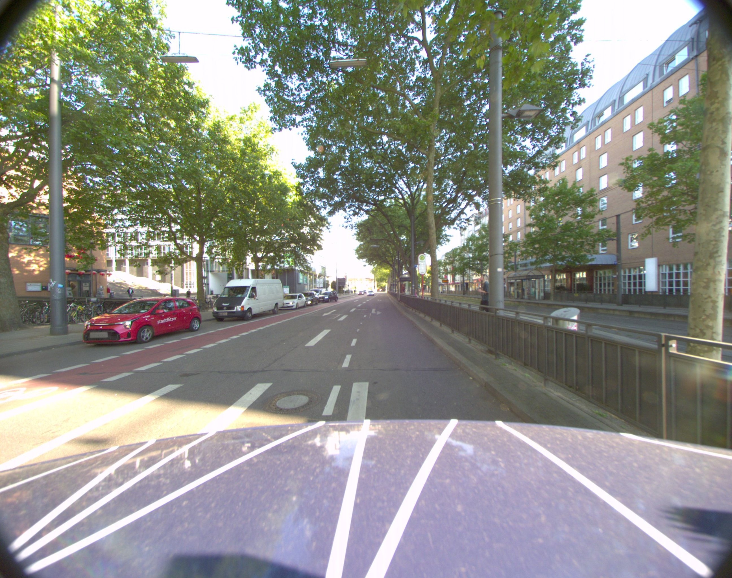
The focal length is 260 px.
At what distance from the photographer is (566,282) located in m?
40.2

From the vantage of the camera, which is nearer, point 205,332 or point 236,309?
point 205,332

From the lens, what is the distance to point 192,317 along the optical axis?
1062cm

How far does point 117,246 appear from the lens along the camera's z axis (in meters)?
22.0

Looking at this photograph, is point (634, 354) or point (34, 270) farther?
point (34, 270)

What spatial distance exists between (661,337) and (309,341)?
11.7 meters

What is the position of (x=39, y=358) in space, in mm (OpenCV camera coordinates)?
(-9291, 1879, 7274)

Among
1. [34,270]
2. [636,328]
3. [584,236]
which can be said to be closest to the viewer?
[636,328]

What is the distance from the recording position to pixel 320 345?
7851 mm

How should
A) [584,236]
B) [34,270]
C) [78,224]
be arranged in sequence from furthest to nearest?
[34,270], [584,236], [78,224]

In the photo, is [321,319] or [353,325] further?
[321,319]

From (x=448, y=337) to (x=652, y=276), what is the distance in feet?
111

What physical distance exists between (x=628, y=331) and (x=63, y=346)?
64.7 feet

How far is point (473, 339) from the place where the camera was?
600 centimetres

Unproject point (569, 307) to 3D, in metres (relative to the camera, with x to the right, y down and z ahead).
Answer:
(14.33, 1.10, 18.19)

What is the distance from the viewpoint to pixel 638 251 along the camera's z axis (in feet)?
94.4

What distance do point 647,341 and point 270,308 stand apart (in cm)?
1820

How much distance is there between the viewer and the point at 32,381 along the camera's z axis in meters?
5.26

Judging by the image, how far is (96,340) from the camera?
7.65m

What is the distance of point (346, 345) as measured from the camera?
7.77m

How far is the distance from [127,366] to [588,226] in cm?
3247

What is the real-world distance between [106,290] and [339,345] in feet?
143

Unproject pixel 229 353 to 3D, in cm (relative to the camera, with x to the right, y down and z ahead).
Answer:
(-390, 174, 727)
